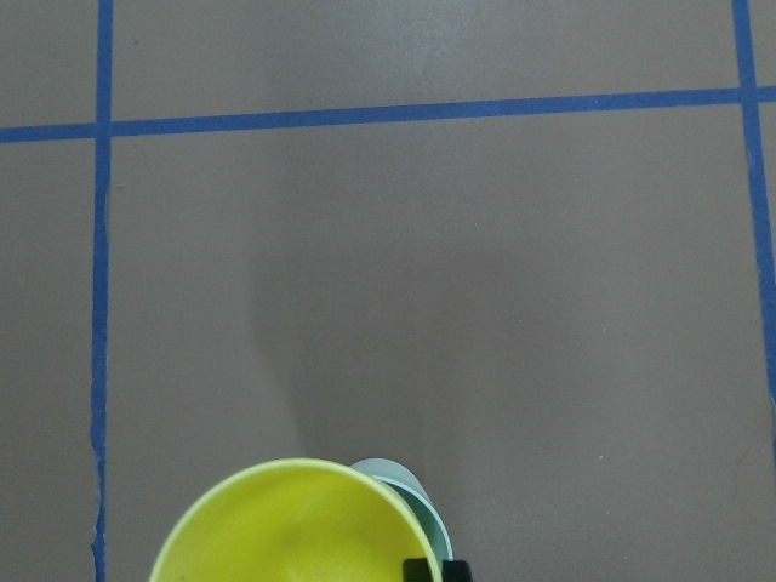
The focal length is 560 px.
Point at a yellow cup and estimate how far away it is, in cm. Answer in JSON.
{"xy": [286, 520], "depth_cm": 21.8}
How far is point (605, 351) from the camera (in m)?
0.338
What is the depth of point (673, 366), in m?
0.335
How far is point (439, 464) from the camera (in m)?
0.337
